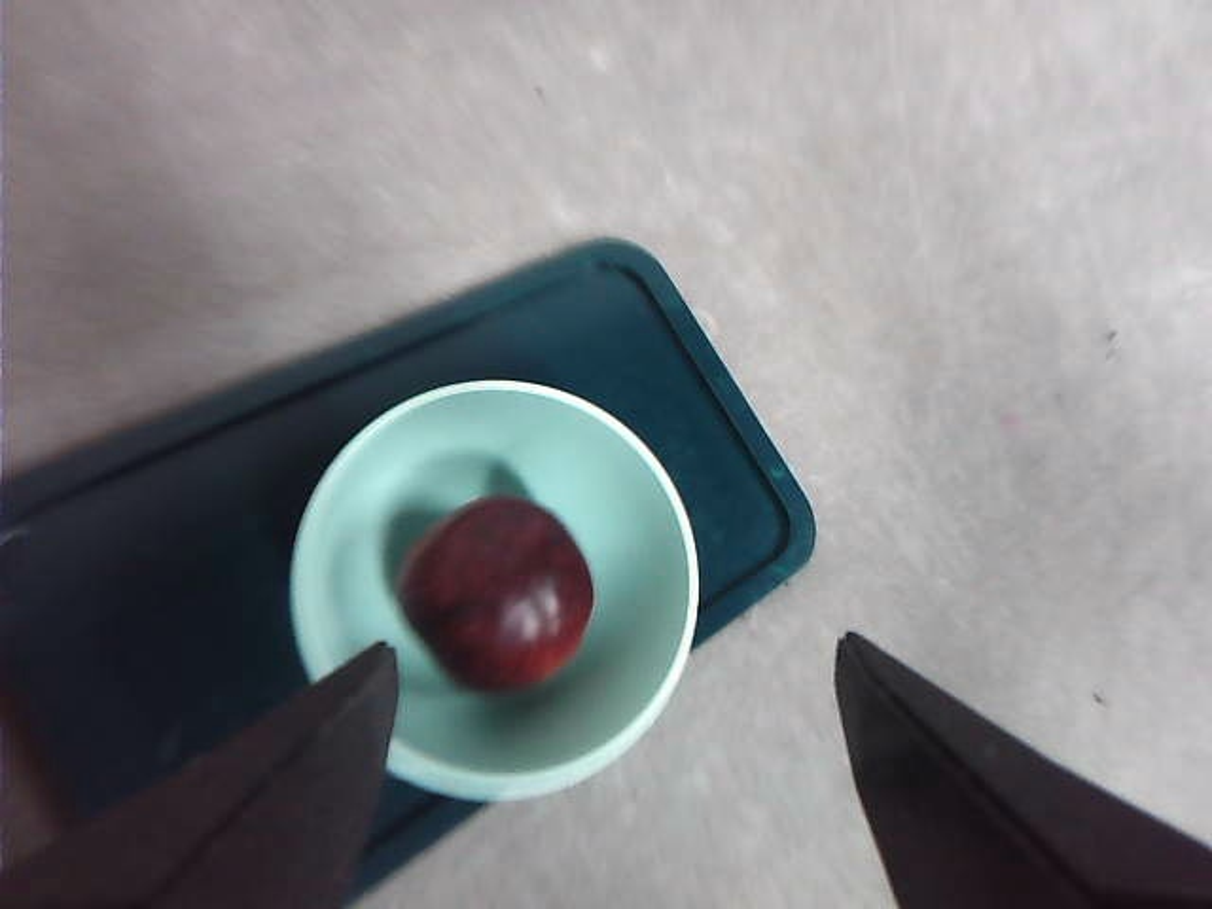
Does the plum surpass 9 centimetres in width?
Answer: Nope.
I want to know how far the plum at pixel (497, 593) is from the bowl at pixel (644, 493). [centimeters] No need to be exact. Say it as you would aloud.
Answer: Six centimetres.
I want to know how far the bowl is from the camera. [centimeters] No need to be exact. Say it as you would aloud.
Answer: Twenty-nine centimetres.
